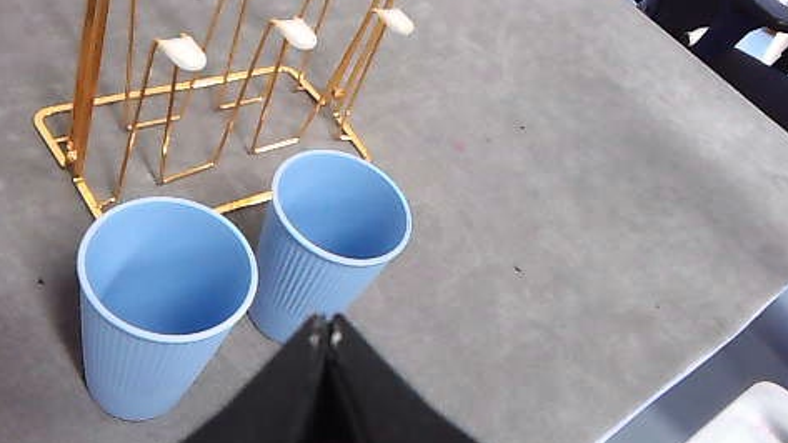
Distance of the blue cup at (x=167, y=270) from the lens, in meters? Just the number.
0.408
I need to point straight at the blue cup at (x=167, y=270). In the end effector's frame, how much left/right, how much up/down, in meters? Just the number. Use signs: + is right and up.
[-0.085, -0.113]
